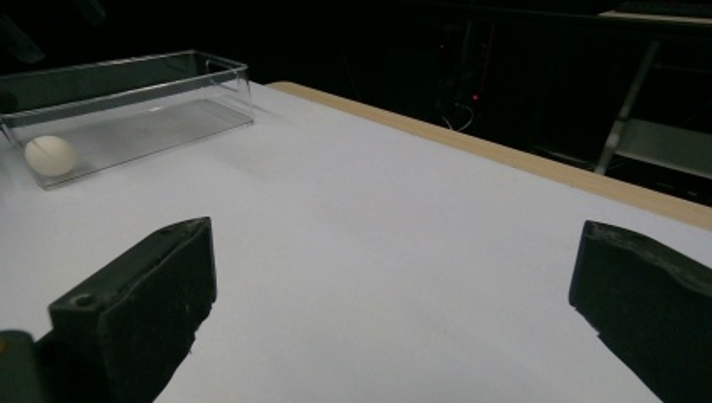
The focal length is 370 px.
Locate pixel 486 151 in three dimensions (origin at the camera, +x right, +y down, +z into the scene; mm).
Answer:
(168, -65, 465)

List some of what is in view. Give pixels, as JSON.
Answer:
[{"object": "bin", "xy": [126, 93]}]

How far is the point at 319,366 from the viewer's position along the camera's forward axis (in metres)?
0.206

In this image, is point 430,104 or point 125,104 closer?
point 125,104

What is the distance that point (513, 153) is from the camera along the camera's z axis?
0.463m

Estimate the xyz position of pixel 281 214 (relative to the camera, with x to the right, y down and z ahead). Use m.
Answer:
(-0.066, 0.010, 0.330)

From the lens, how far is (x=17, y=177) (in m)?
0.384

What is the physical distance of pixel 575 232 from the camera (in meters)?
0.306

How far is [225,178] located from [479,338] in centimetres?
28.5

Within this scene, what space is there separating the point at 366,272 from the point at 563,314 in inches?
5.23

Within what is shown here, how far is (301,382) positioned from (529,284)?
16.9cm

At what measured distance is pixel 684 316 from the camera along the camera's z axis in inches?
2.61

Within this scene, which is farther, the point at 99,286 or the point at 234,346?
the point at 234,346

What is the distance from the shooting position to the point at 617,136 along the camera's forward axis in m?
1.364

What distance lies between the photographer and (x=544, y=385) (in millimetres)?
196

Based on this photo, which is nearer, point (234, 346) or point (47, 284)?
point (234, 346)

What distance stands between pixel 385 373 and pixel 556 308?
12.5cm

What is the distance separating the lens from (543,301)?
0.803 ft
